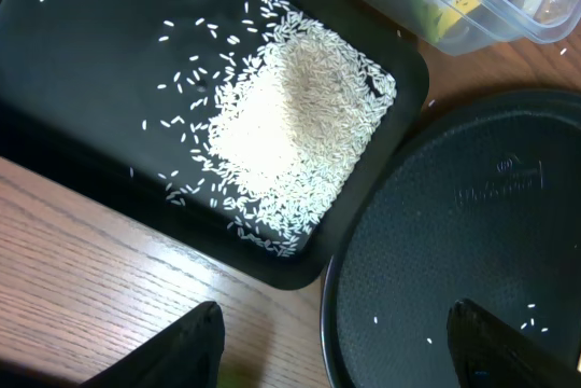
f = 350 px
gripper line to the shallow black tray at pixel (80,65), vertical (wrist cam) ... up: 4.8 cm
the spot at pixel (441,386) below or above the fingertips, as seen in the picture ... below
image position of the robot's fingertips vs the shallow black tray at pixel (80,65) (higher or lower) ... lower
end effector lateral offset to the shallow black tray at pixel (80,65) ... left: 17.1 cm
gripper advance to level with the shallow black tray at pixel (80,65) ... 17.4 cm
